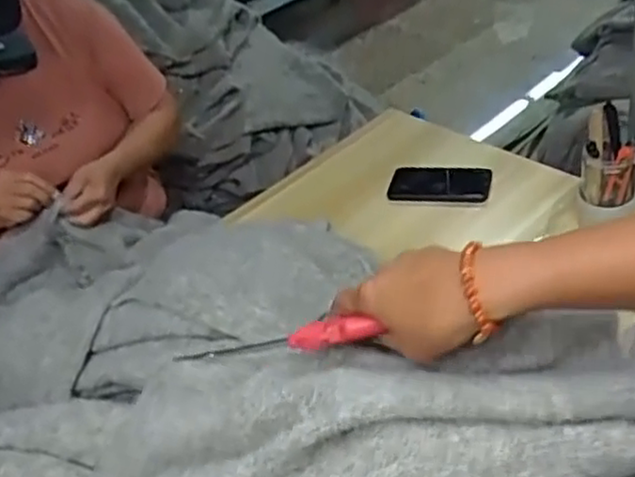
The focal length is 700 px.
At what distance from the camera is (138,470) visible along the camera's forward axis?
1.759ft

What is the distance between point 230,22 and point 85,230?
2.388ft

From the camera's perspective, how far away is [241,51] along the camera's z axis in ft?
5.357

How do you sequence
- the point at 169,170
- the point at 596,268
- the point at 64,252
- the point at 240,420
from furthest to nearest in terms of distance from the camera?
the point at 169,170, the point at 64,252, the point at 240,420, the point at 596,268

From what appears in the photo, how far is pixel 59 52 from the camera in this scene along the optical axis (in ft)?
3.690

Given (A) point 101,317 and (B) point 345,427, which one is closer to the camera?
(B) point 345,427

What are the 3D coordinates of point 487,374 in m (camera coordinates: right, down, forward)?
(0.117, 0.094, 0.467)

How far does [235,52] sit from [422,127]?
62.0cm

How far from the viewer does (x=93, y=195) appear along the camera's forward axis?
1.072 meters

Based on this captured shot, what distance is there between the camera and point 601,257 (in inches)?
15.71

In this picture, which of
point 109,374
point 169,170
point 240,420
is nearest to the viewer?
point 240,420

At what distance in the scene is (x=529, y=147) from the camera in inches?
82.50

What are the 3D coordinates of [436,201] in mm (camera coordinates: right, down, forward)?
(180, -55, 1036)

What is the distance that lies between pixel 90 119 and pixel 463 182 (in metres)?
0.590

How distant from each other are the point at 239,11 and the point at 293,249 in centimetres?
100.0

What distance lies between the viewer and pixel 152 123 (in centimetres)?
119.5

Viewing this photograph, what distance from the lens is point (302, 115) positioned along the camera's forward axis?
64.39 inches

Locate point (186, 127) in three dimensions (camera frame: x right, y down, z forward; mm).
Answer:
(-257, -223, 1495)

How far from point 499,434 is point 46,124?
3.059 ft

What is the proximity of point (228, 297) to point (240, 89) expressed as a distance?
0.910m

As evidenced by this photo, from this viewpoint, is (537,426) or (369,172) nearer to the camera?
(537,426)

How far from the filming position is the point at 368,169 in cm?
115.0
